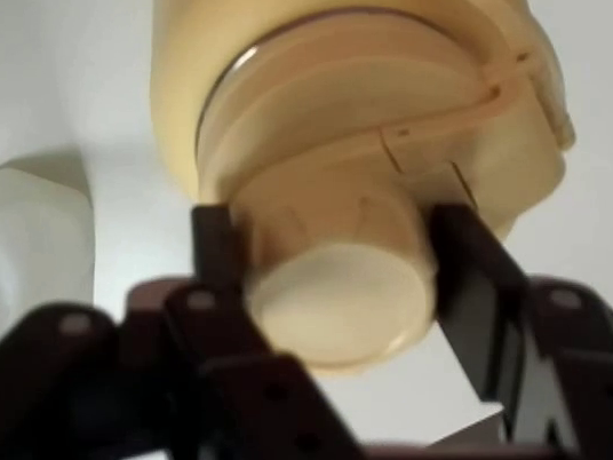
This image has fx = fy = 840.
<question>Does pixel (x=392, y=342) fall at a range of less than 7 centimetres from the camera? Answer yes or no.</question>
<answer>No</answer>
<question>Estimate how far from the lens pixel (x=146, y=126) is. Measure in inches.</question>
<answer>Roughly 18.4 inches</answer>
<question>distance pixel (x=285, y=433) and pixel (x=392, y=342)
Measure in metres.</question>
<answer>Roughly 0.076 metres</answer>
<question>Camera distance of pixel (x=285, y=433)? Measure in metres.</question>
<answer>Roughly 0.093 metres</answer>
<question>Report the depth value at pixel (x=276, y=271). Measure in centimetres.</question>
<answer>Roughly 15.3 centimetres</answer>
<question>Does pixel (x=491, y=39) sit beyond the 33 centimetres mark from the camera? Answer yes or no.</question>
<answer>No</answer>
